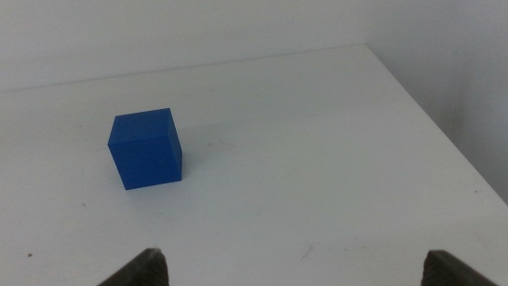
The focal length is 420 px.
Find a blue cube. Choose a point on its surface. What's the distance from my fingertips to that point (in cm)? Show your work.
Where the fingertips would meet: pixel (293, 280), depth ~ 11.9 cm
Blue cube: pixel (145, 147), depth ~ 36.2 cm
Ahead = object depth - fingertip depth = 36.2 - 11.9 = 24.3 cm
Right of the fingertips ~ -11.2 cm
Down from the fingertips ~ -4.9 cm
Total distance = sqrt(ahead**2 + right**2 + down**2) = sqrt(24.3**2 + (-11.2)**2 + (-4.9)**2) = 27.2 cm
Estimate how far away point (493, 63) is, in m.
0.548
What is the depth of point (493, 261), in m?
0.283
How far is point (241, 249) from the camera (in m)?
0.314
